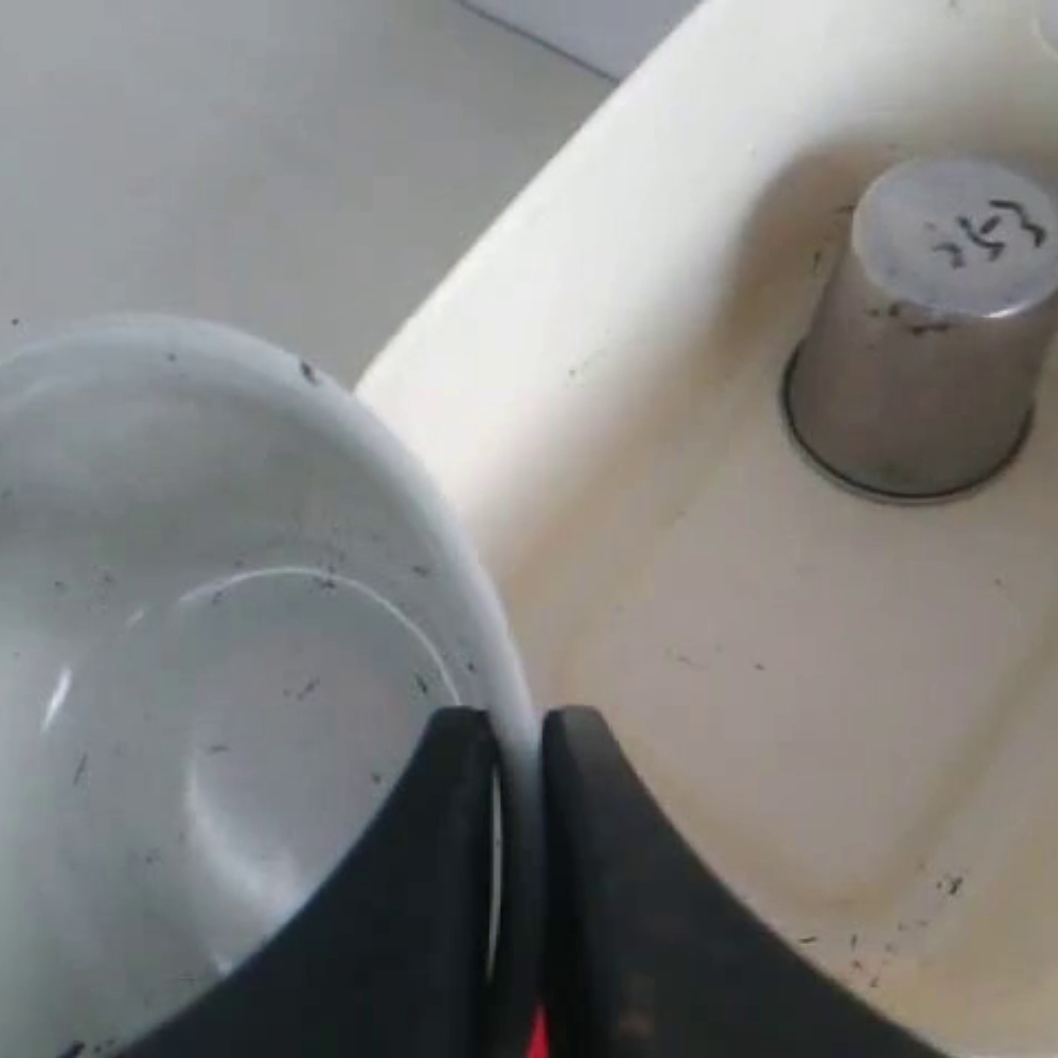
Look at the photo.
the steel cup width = 6.3 cm
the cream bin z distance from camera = 32.5 cm
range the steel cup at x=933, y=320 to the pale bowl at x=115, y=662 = 21.7 cm
